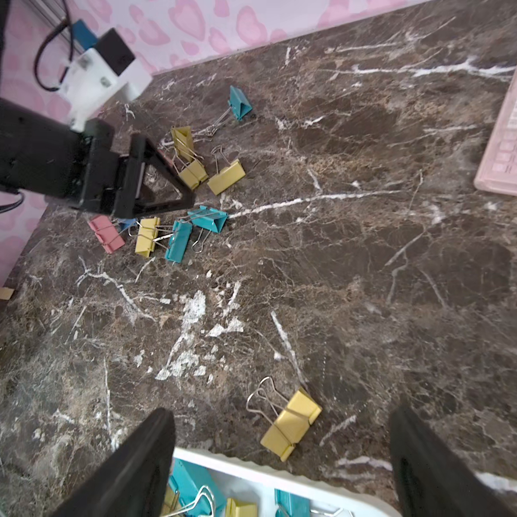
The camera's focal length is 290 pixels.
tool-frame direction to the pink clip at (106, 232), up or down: down
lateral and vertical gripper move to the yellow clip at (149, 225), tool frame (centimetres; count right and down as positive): (-18, 5)
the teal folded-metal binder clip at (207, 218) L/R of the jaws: left
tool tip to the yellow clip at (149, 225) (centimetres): 38
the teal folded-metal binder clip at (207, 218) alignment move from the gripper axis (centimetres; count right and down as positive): (-9, 3)
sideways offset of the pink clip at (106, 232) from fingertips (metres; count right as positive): -0.25
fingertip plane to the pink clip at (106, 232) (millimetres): 332
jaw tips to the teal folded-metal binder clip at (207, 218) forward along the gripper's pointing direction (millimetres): 290
